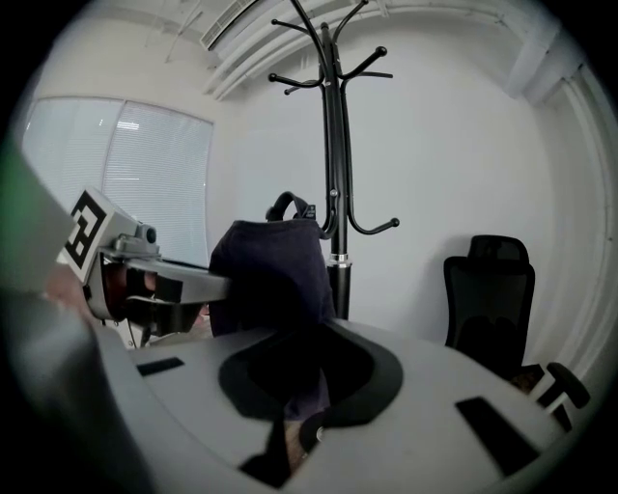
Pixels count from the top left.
distance from camera to point [191, 176]: 48 inches
range to point [343, 253]: 11 inches
closer: point [237, 214] or point [298, 154]: point [298, 154]
lens-to-point [439, 248] distance: 25 inches
distance from camera to point [332, 254]: 11 inches
point [300, 156] depth value: 40 inches
Euclidean point [343, 253]–point [300, 156]: 40 inches
